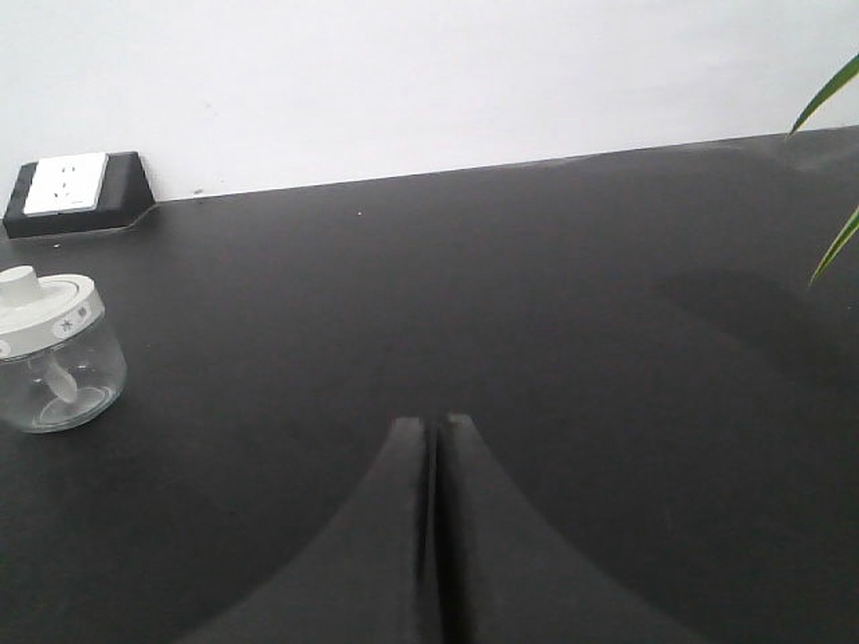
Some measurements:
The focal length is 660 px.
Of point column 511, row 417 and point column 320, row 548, point column 320, row 548 is higher.
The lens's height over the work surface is 24.4 cm.
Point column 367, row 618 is 18.9 cm above the work surface.
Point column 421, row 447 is 17.6 cm above the work surface.
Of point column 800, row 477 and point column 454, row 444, point column 454, row 444 is higher.
